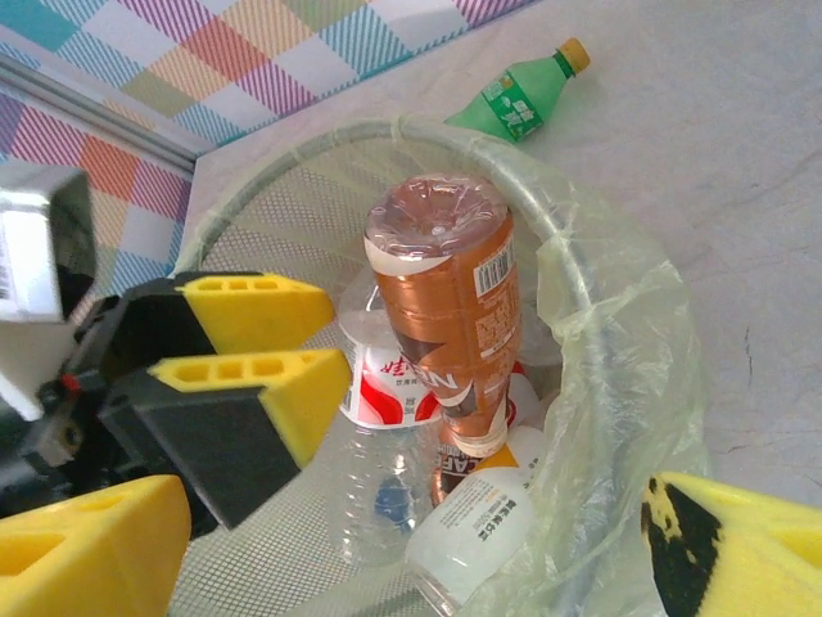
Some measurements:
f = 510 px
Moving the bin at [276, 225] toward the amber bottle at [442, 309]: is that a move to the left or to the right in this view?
right

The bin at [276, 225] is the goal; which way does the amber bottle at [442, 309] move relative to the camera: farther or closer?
farther

